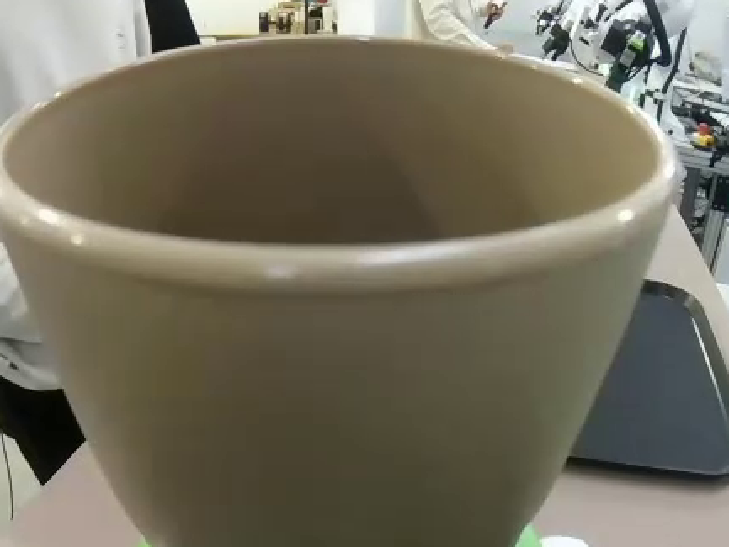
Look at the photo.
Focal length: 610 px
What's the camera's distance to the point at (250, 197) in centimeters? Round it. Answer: About 10 cm.
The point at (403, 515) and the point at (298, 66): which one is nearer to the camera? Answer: The point at (403, 515), I think.
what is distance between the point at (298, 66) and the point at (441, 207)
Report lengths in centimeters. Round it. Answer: I get 3 cm.
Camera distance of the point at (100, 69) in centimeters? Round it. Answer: Roughly 64 cm.
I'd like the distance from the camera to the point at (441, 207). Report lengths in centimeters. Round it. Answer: 11 cm or so.
